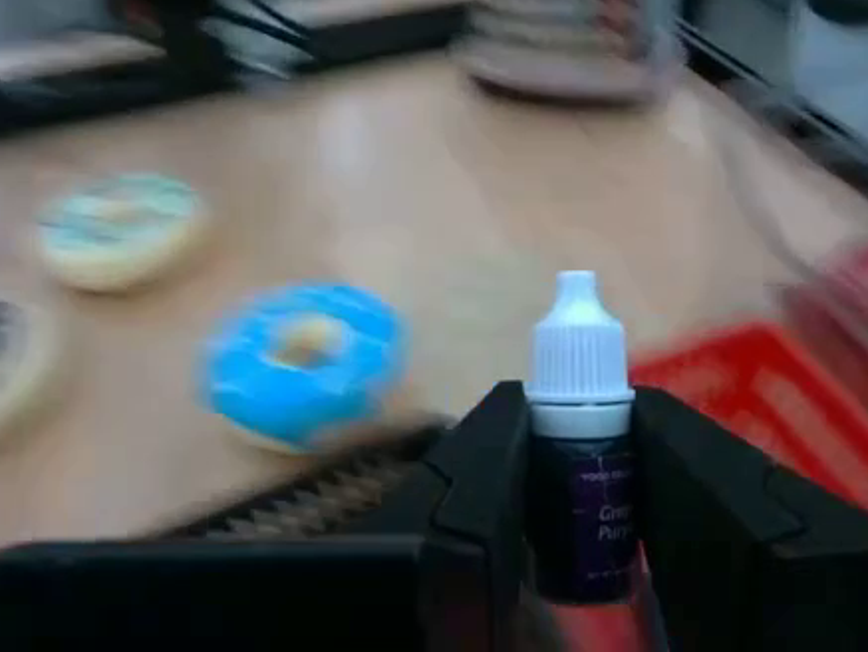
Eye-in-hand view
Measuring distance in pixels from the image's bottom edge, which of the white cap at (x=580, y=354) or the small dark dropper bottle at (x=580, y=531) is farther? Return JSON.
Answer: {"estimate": "the white cap"}
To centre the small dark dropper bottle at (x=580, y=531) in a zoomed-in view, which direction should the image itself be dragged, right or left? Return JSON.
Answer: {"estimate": "left"}
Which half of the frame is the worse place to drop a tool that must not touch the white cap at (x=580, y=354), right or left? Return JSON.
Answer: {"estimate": "right"}
